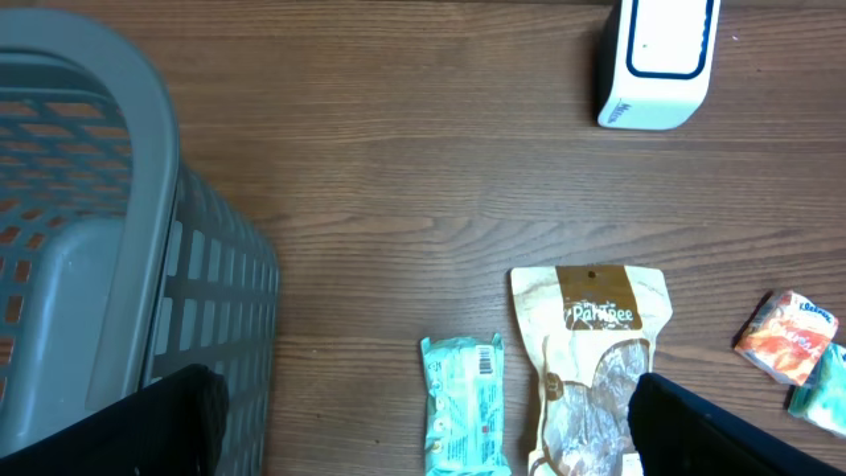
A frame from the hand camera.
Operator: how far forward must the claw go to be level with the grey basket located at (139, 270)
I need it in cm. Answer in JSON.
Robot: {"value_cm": 4}
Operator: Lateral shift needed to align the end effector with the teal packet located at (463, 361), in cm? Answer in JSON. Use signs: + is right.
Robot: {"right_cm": 4}
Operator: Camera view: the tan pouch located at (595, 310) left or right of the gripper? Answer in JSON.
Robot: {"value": "right"}
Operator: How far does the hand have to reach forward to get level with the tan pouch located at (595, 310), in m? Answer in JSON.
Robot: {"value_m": 0.25}
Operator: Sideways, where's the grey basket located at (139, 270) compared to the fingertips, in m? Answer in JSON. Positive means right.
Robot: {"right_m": -0.09}
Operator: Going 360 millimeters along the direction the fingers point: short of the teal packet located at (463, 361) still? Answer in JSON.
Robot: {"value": false}
